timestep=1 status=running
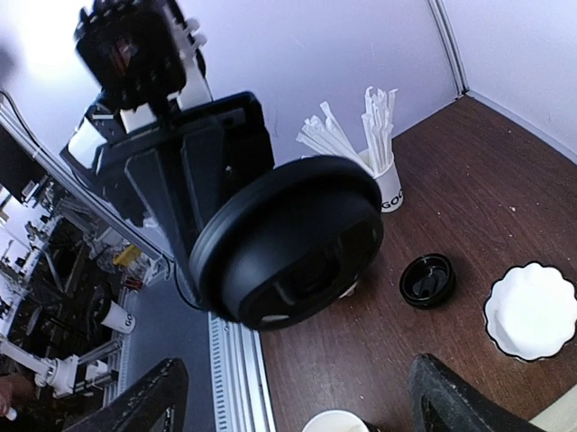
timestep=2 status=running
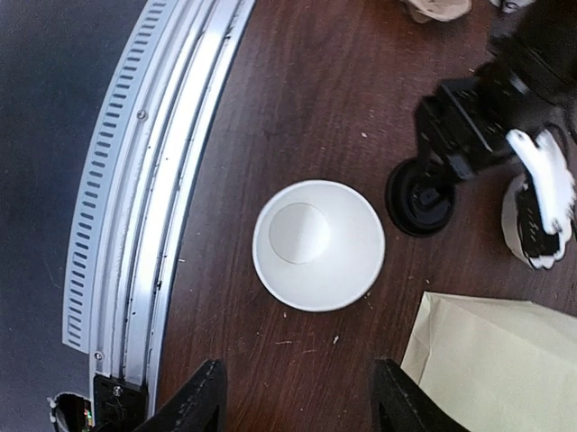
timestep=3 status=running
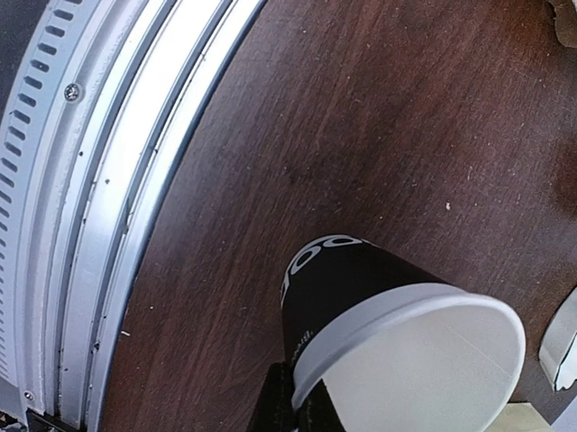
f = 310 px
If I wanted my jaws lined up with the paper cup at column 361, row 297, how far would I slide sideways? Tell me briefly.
About 17 mm to the right.
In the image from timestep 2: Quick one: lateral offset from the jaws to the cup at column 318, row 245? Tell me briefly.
Maybe 22 mm to the right.
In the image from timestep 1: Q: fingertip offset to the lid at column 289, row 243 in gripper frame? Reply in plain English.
3 mm to the left, 41 mm up and 19 mm forward in the gripper frame.
